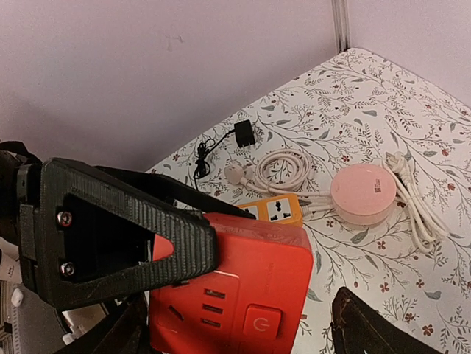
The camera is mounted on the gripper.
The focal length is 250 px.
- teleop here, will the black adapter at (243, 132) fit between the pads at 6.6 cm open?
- Yes.
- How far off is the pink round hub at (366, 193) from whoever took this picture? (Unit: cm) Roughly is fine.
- 33 cm.
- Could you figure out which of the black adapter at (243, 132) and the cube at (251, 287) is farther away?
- The black adapter.
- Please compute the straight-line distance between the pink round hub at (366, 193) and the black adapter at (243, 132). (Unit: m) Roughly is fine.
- 0.26 m.
